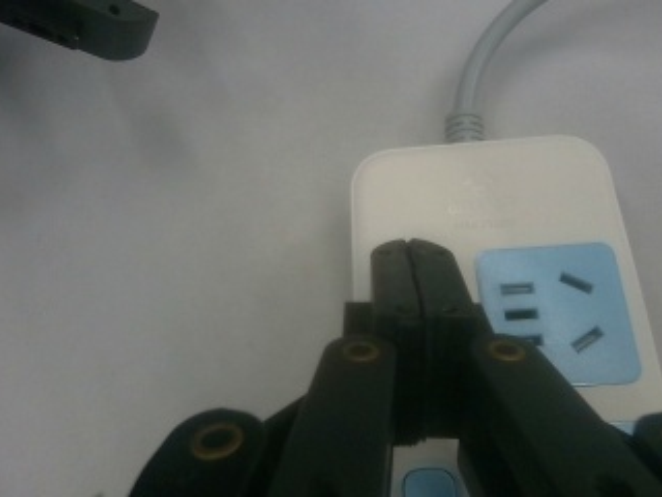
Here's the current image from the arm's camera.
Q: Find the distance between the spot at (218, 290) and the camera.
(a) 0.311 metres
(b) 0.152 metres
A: (b)
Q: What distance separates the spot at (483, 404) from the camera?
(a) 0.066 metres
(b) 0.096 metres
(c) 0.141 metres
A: (a)
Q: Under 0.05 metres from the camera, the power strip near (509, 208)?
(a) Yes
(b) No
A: (b)
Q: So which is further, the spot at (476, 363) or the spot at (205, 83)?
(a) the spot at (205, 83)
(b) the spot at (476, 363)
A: (a)
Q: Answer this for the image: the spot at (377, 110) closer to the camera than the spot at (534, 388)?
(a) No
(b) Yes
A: (a)
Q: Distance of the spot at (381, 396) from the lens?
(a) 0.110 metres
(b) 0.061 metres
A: (b)
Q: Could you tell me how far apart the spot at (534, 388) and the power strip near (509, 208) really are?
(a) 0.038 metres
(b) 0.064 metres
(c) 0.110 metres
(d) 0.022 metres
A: (b)
